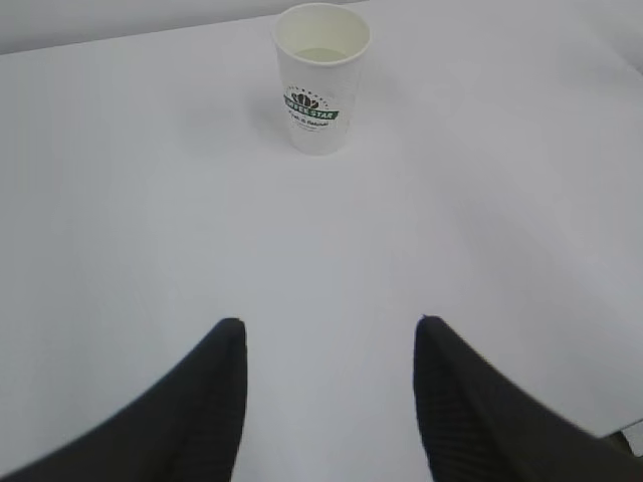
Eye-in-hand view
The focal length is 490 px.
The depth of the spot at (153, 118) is 435mm.
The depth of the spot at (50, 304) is 326mm.
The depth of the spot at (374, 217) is 385mm.
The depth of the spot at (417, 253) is 367mm.
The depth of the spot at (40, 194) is 380mm.
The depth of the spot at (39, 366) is 302mm.
